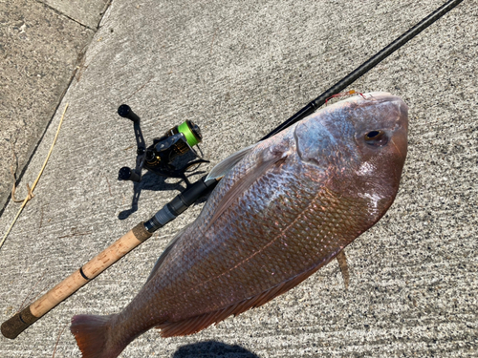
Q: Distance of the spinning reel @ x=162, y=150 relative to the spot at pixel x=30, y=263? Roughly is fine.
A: 17 inches
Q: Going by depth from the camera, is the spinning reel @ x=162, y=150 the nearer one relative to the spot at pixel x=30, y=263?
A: yes
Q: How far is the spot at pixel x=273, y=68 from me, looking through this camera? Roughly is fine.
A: 25 inches
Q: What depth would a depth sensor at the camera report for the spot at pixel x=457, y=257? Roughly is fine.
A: 16 inches
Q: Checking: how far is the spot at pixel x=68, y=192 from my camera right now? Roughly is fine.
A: 28 inches
